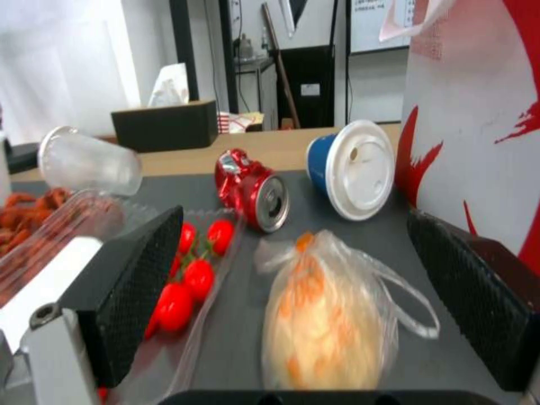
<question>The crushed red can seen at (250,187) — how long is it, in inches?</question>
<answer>5.0 in</answer>
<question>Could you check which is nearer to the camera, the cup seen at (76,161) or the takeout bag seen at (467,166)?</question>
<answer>The takeout bag</answer>
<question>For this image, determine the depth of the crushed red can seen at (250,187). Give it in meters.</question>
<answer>0.323 m</answer>
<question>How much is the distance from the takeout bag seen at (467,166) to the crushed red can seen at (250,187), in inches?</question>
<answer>8.3 in</answer>
